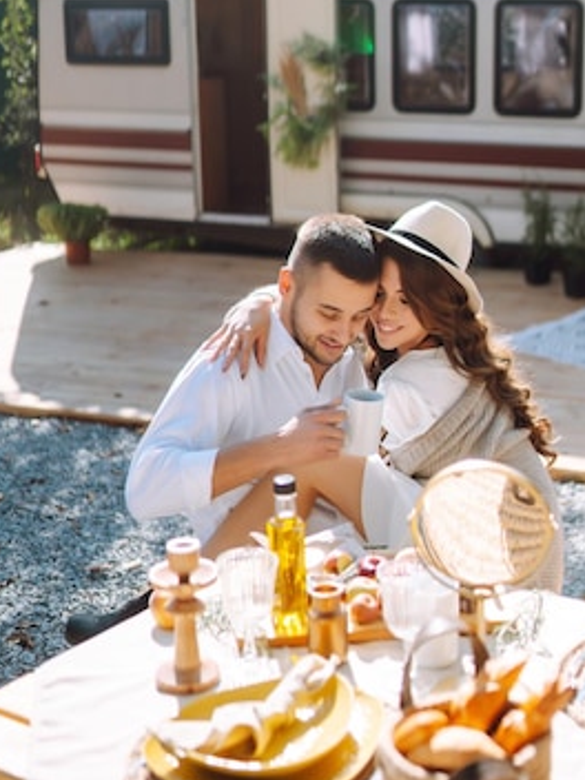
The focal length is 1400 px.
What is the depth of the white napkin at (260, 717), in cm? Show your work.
Edges: (161, 744), (336, 661)
True size: about 26.2 cm
Size in the image = sqrt((336 - 161)^2 + (744 - 661)^2) = 194 px
Distance from the camera = focal length * true size / size in the image = 1400 * 26.2 / 194 = 189.1 cm
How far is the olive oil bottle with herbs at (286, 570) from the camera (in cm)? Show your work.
Edges: (282, 475), (291, 644)
True size: about 28.5 cm
Size in the image = sqrt((291 - 282)^2 + (644 - 475)^2) = 169 px
Distance from the camera = focal length * true size / size in the image = 1400 * 28.5 / 169 = 236.1 cm
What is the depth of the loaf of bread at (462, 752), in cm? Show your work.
Edges: (407, 758), (492, 739)
True size: about 10.2 cm
Size in the image = sqrt((492 - 407)^2 + (758 - 739)^2) = 87 px
Distance from the camera = focal length * true size / size in the image = 1400 * 10.2 / 87 = 164.1 cm
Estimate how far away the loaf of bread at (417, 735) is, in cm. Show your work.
Edges: (394, 746), (446, 712)
True size: about 7.6 cm
Size in the image = sqrt((446 - 394)^2 + (746 - 712)^2) = 62 px
Distance from the camera = focal length * true size / size in the image = 1400 * 7.6 / 62 = 171.6 cm
